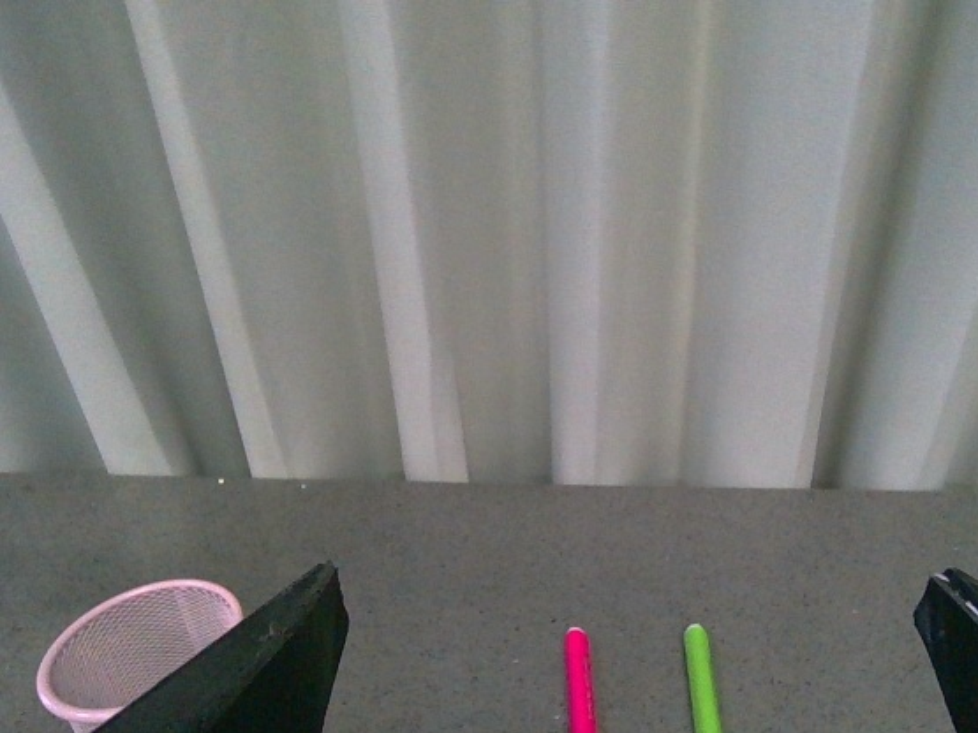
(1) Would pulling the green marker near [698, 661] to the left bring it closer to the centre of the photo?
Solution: yes
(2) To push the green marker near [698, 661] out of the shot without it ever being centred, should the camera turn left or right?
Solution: left
